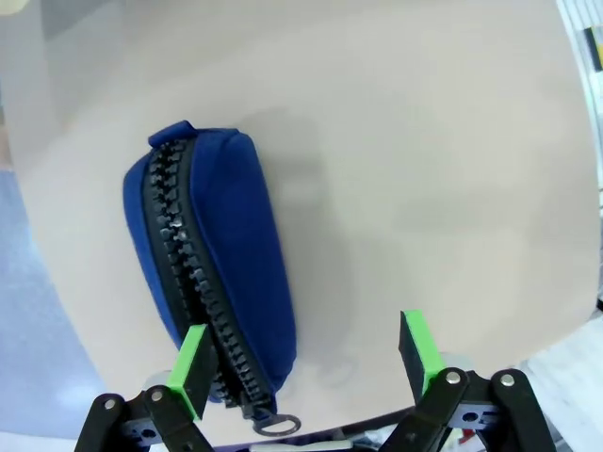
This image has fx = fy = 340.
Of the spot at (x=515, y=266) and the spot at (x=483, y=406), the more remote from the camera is the spot at (x=515, y=266).
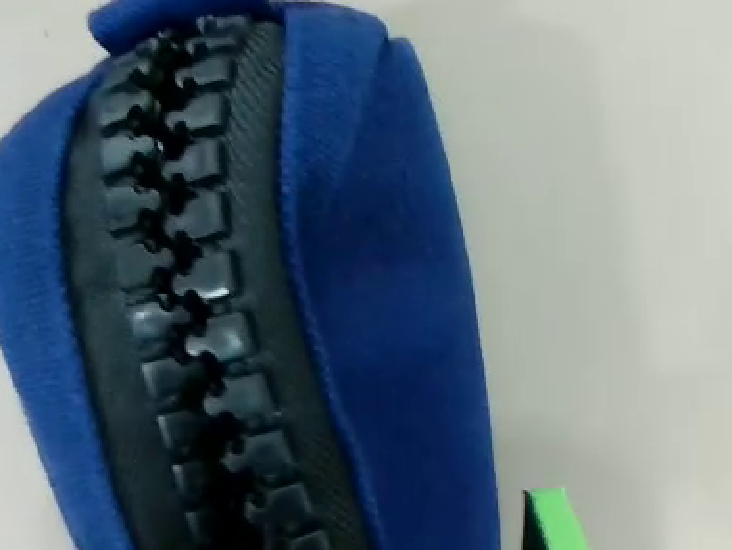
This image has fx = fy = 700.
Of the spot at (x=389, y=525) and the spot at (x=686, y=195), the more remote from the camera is the spot at (x=686, y=195).
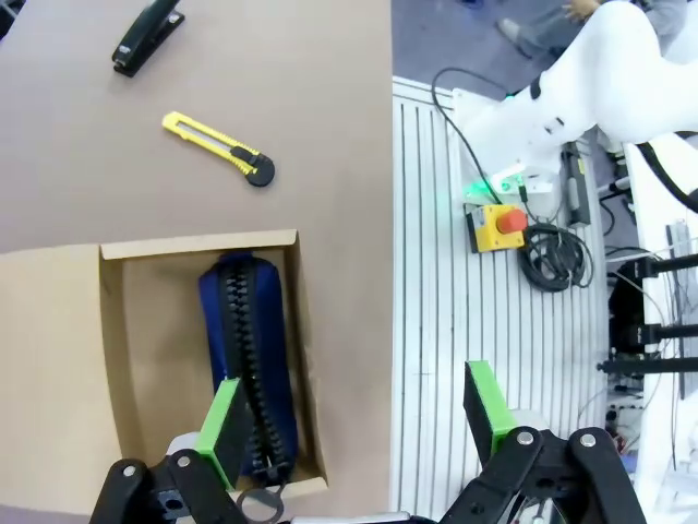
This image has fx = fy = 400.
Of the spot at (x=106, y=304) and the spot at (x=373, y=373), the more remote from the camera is the spot at (x=373, y=373).
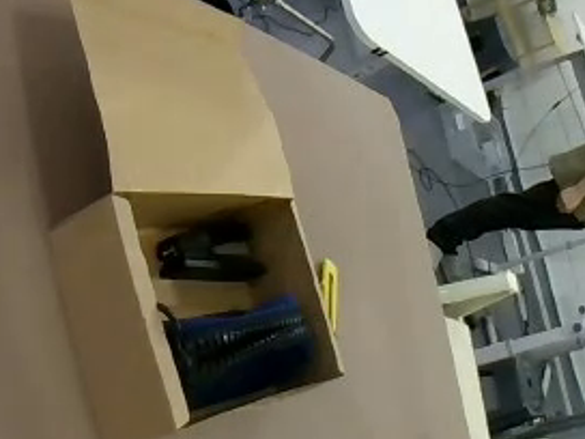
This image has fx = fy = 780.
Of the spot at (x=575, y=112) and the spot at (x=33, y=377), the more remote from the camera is the spot at (x=575, y=112).
